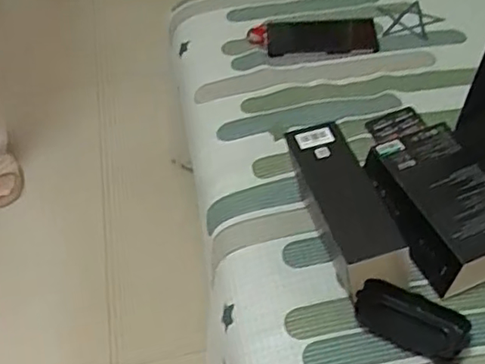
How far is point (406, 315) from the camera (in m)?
0.586
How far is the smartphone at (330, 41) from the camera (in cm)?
91.1
